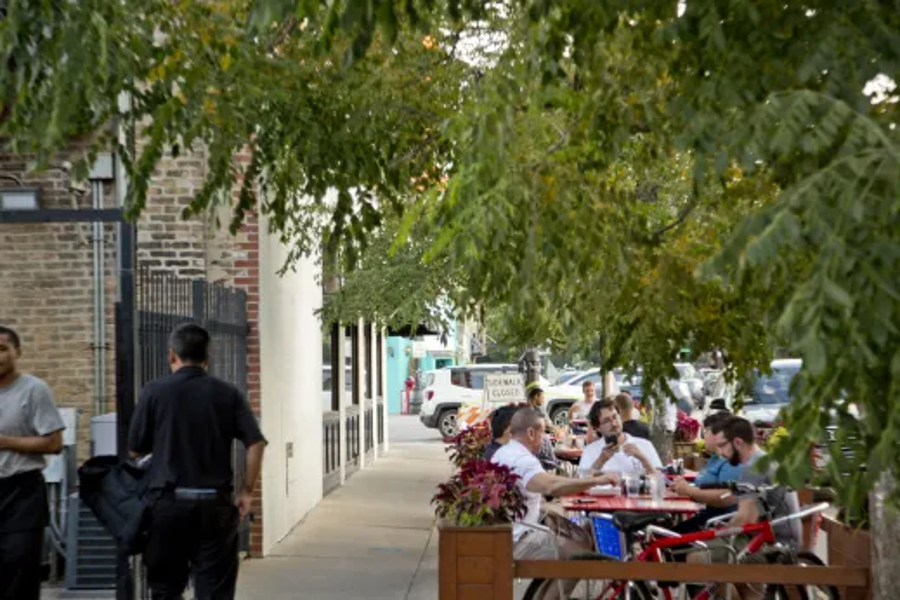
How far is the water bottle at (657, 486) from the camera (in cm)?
1103.9
